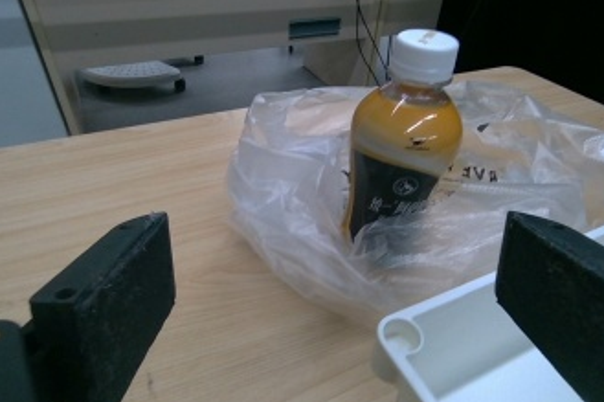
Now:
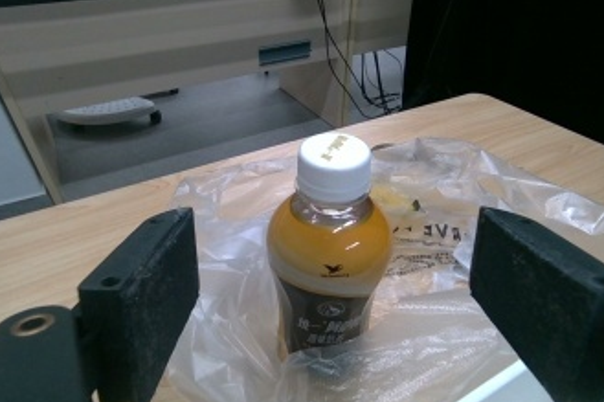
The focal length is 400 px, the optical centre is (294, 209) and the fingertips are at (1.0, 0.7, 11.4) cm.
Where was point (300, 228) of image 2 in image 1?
[389, 107]
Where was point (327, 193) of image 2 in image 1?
[418, 72]
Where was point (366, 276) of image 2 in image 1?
[440, 157]
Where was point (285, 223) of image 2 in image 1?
[375, 105]
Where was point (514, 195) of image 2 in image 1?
[553, 140]
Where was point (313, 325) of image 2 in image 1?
[384, 206]
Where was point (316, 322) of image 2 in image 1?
[388, 201]
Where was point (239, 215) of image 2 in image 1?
[302, 135]
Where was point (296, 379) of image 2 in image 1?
[374, 240]
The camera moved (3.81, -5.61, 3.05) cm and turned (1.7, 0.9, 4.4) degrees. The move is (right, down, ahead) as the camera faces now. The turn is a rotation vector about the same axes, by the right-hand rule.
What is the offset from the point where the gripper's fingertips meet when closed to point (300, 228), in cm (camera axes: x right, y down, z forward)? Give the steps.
Match in image 1: (389, 107)
Lens distortion: small
Without the rotation = (389, 107) rotated by (-1.7, -0.9, -4.4) degrees = (374, 113)
Shift in y = 113 − 228 = -115 px
Pixels from centre = 113 − 209 = -96 px
Depth = (focal length × move down − pixels from centre × move ahead) / shift = (400 × (-5.61) − (-96) × 3.05) / (-115) = (-2244 − (-292.8)) / (-115) = -1951.2 / (-115) = 17.0 cm
Right of the camera = (x − centre x) × depth / focal length = (300 − 294) × 17.0 / 400 = 0.3 cm
Down from the camera = (y − centre y) × depth / focal length = (228 − 209) × 17.0 / 400 = 0.8 cm
Offset = (right, down, depth) − fingertips = (0.3, 0.8, 17.0) − (1.0, 0.7, 11.4) = (-0.7, 0.1, 5.6) cm
Would closing now pinch that exact spot? no
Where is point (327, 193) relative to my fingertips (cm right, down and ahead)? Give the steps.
Match in image 1: (418, 72)
Lens distortion: small
Without the rotation = (418, 72) rotated by (-1.7, -0.9, -4.4) degrees = (400, 77)
Shift in y = 77 − 193 = -116 px
Pixels from centre = 77 − 209 = -132 px
Depth = (focal length × move down − pixels from centre × move ahead) / shift = (400 × (-5.61) − (-132) × 3.05) / (-116) = (-2244 − (-402.6)) / (-116) = -1841.4 / (-116) = 15.9 cm
Right of the camera = (x − centre x) × depth / focal length = (327 − 294) × 15.9 / 400 = 1.3 cm
Down from the camera = (y − centre y) × depth / focal length = (193 − 209) × 15.9 / 400 = -0.6 cm
Offset = (right, down, depth) − fingertips = (1.3, -0.6, 15.9) − (1.0, 0.7, 11.4) = (0.3, -1.3, 4.5) cm
Would closing now pinch that exact spot? no
